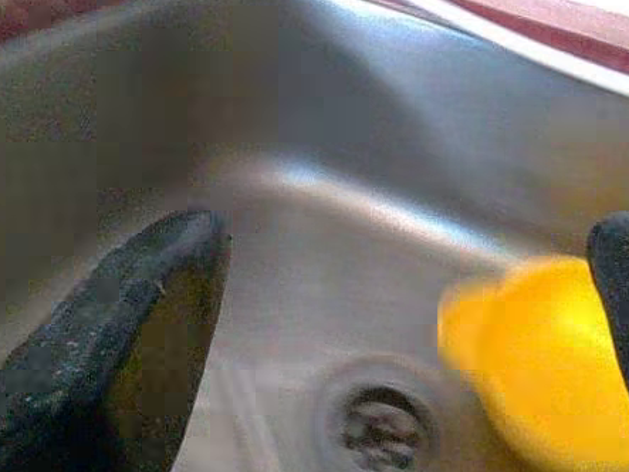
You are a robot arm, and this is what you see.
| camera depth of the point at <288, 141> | 0.377 metres |
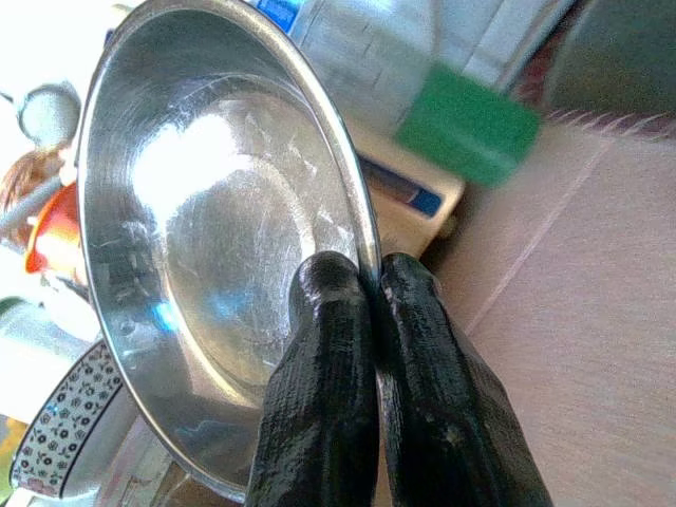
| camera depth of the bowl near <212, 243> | 0.180 metres |
